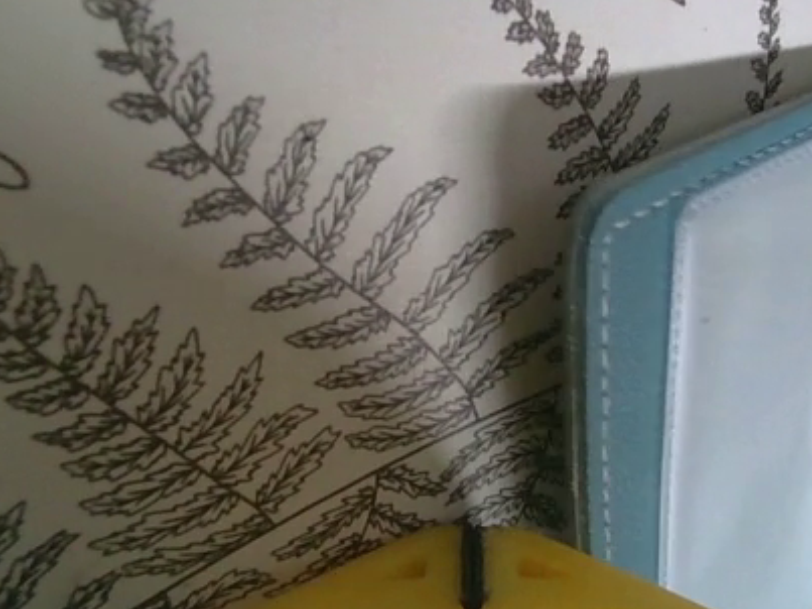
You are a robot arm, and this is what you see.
The lateral offset of the card holder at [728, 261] from the gripper fingertips is 2.9 centimetres to the right.
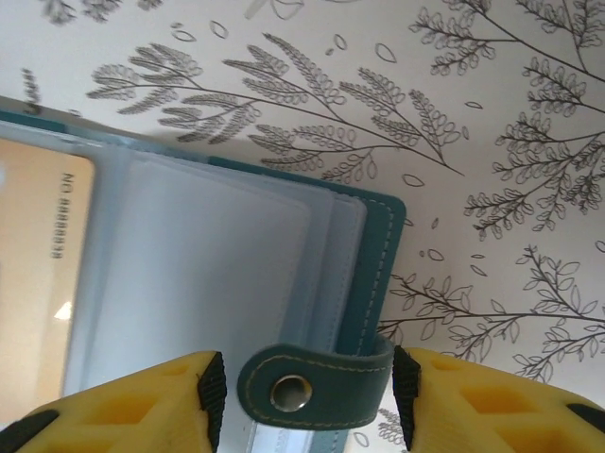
The lateral offset of the orange-yellow credit card from the gripper fingertips is 7.4 centimetres to the left.
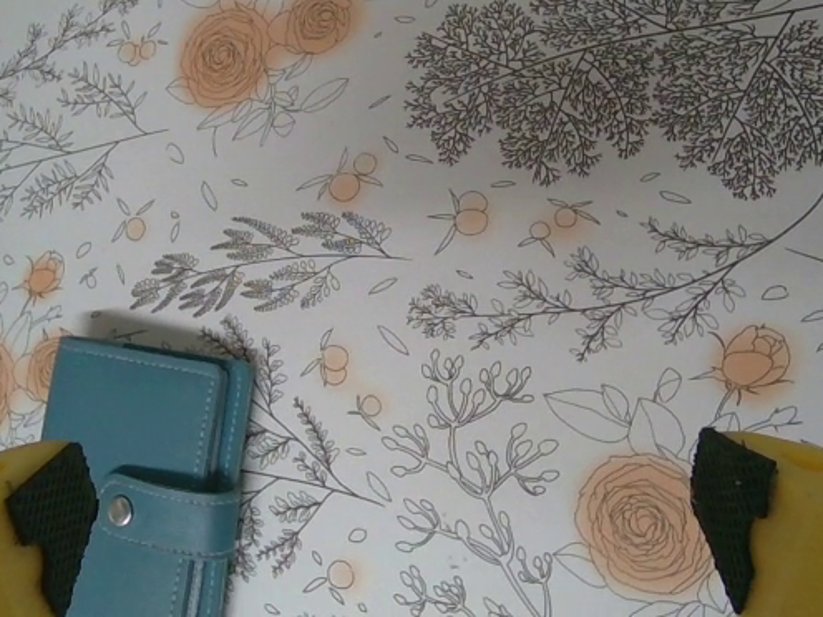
The lateral offset of the card holder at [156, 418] from the gripper fingertips is 7.9 centimetres to the left.
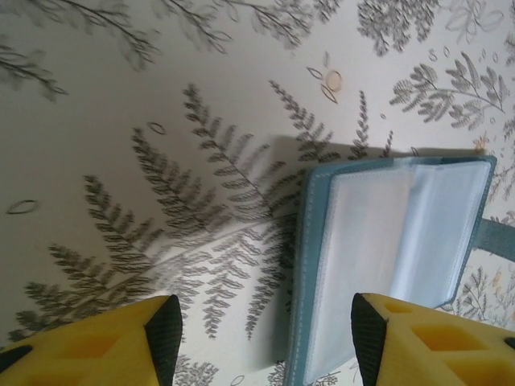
The lateral offset of the card holder at [389, 227] from the gripper fingertips is 5.8 centimetres to the right.
